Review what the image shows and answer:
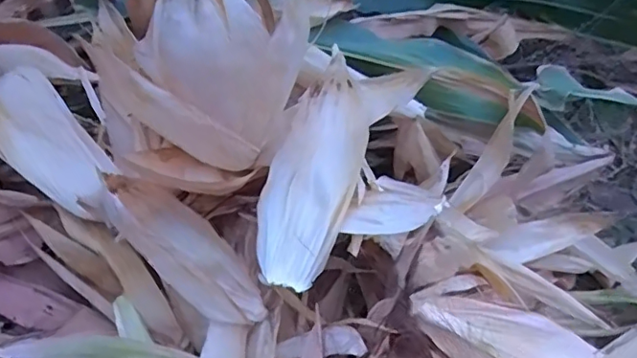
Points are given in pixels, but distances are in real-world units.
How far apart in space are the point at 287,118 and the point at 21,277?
348 mm

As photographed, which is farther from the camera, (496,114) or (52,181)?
(496,114)

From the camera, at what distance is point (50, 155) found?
0.567 meters

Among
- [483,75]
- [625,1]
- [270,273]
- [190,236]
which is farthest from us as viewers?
[625,1]

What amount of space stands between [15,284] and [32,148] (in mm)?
157

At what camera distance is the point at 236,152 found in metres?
0.556

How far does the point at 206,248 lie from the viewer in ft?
1.861

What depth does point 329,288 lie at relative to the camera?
2.346 feet

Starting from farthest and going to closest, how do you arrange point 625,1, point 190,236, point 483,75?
point 625,1, point 483,75, point 190,236

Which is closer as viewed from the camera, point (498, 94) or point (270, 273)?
point (270, 273)

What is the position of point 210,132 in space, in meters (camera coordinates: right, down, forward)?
(-0.104, -0.045, 0.530)

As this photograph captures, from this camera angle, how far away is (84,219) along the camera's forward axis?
54.9 centimetres

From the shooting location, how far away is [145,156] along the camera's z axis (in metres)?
0.539

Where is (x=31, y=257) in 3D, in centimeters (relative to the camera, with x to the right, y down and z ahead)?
(-32.0, 8.8, 61.4)

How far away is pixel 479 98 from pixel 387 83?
187mm

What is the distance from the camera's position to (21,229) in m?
0.606

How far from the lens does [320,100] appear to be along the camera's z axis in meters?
0.581

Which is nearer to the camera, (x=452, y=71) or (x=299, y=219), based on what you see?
(x=299, y=219)

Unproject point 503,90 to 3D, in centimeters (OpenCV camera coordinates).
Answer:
(22.8, -10.9, 68.5)

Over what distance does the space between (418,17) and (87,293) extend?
0.606 meters

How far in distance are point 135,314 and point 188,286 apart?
0.095 metres

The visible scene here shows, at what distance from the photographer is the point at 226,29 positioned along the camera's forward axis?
46.9 cm

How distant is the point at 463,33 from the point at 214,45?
0.550 m
